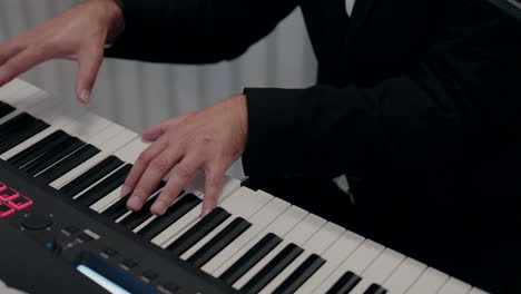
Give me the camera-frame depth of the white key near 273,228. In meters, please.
Roughly 1.47 metres
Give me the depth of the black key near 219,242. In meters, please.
Roughly 1.45 metres
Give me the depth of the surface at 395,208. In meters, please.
Roughly 1.85 metres
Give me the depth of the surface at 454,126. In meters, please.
Roughly 1.58 metres
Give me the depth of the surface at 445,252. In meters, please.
Roughly 1.83 metres
